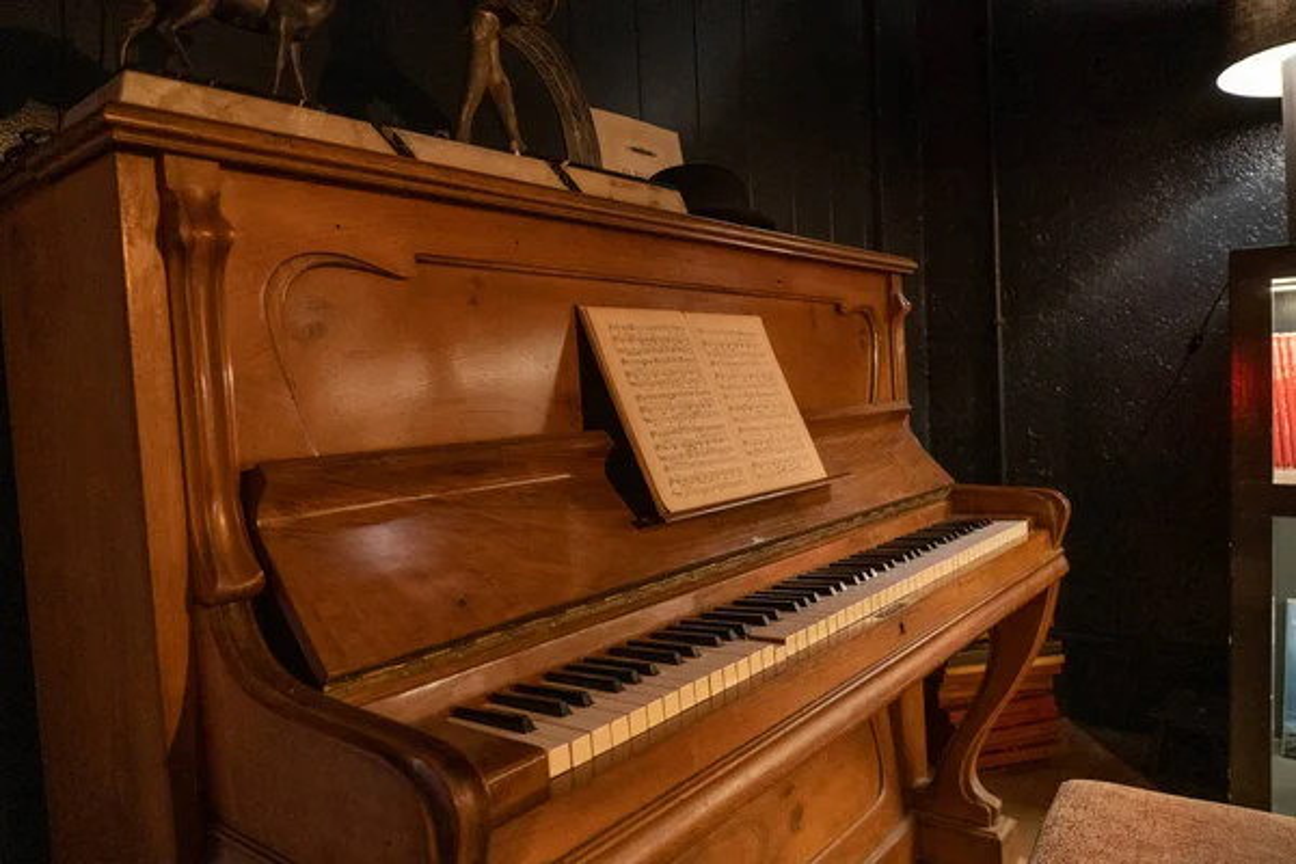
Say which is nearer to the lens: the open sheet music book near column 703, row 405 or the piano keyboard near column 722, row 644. The piano keyboard is the nearer one.
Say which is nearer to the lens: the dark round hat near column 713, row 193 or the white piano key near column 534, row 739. The white piano key is the nearer one.
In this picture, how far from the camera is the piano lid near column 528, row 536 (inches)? 59.8in or so.
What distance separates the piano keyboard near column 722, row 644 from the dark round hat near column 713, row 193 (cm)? About 104.2cm, straight-line.
